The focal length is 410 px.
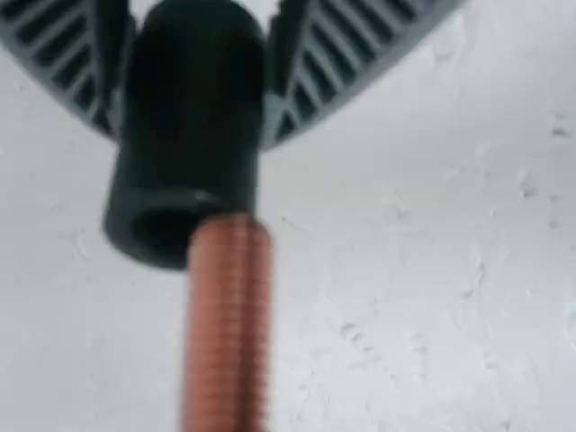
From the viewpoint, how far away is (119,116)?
0.213 ft

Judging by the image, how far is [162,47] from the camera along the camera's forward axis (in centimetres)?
6.4

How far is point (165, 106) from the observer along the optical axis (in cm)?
6.0

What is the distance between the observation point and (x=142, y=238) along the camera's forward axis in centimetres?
6.2

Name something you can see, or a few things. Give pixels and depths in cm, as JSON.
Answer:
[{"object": "black sleeve", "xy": [189, 135], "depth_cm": 5.9}]

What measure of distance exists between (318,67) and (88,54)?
0.032 meters

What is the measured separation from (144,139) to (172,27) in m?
0.019

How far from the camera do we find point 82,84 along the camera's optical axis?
61mm

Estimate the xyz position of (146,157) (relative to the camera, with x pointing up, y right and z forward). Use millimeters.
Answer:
(7, -19, 58)

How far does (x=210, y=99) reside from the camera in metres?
0.061

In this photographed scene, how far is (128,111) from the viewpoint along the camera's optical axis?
0.063 m

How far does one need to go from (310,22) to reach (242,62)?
0.054 ft

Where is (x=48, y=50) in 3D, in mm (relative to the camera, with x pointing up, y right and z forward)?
(22, -32, 56)

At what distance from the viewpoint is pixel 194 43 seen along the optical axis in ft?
0.207
